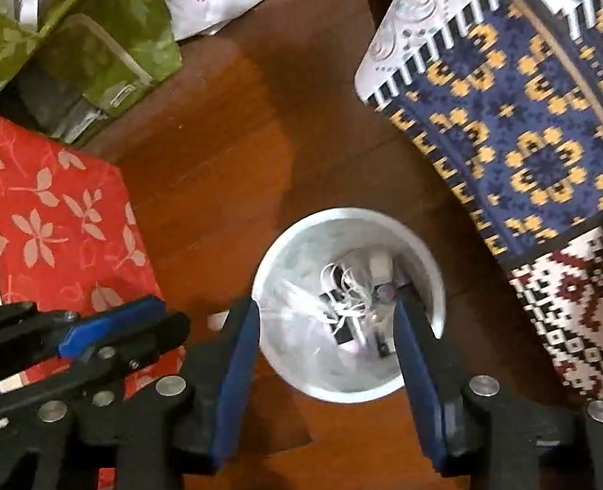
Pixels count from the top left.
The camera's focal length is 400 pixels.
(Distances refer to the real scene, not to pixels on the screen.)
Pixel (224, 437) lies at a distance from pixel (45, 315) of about 13.5 centimetres.
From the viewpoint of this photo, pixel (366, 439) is 53.5 centimetres away.
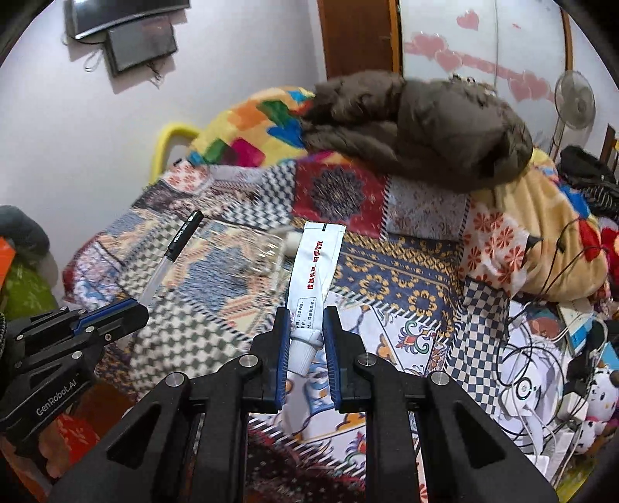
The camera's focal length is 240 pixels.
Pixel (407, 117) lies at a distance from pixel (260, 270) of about 33.9 centimetres.
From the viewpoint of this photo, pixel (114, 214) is 98.9 centimetres away.
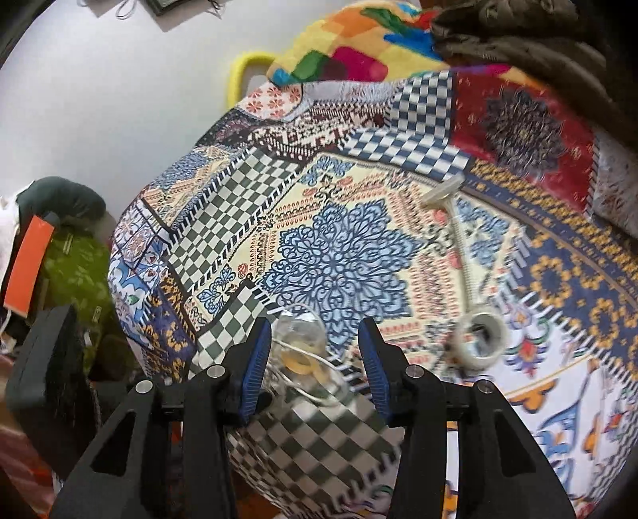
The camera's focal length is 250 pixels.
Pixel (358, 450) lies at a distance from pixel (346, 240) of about 16.4 centimetres.
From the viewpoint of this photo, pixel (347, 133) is 28.3 centimetres away.
